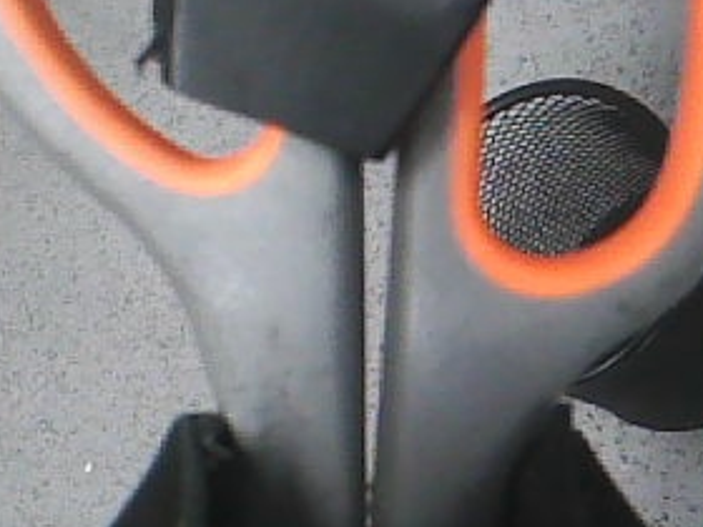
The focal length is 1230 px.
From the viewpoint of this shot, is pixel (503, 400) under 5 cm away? No.
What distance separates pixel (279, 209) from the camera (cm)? 10.7 cm.
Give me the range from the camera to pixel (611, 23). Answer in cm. 44.9 cm.
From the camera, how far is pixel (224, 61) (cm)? 10.1 cm.
